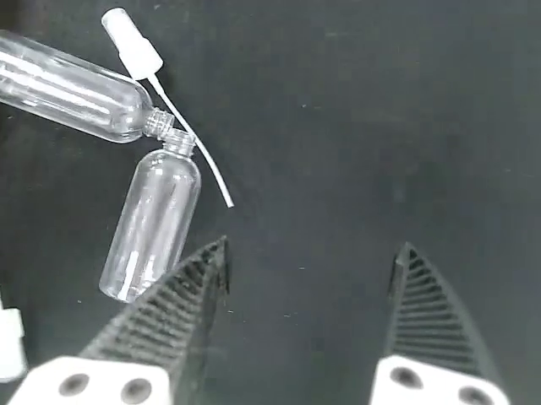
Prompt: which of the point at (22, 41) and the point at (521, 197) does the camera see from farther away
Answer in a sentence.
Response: The point at (521, 197) is farther.

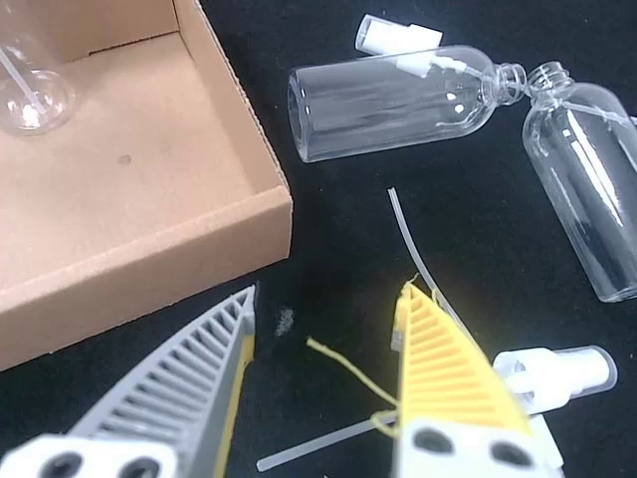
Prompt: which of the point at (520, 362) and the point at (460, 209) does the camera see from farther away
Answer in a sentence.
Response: The point at (460, 209) is farther.

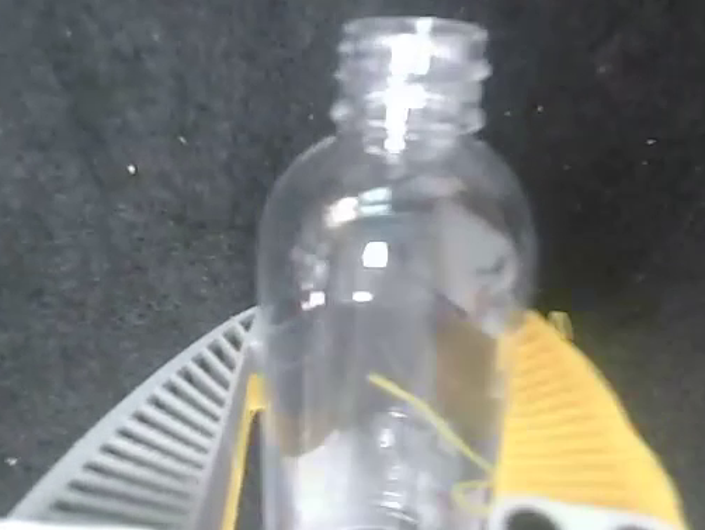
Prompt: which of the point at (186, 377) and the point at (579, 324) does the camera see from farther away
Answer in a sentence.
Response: The point at (579, 324) is farther.

